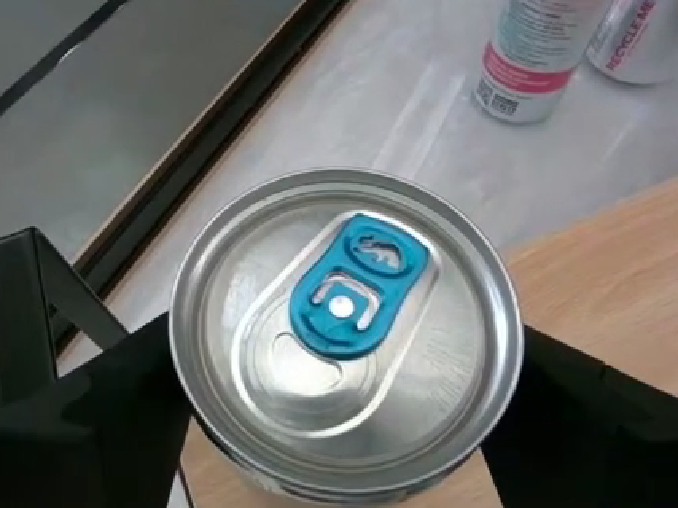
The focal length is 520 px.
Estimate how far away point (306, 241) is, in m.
0.089
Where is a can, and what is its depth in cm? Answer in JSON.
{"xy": [349, 330], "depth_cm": 8.0}
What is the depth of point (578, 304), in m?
0.230
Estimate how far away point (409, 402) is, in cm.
7.7
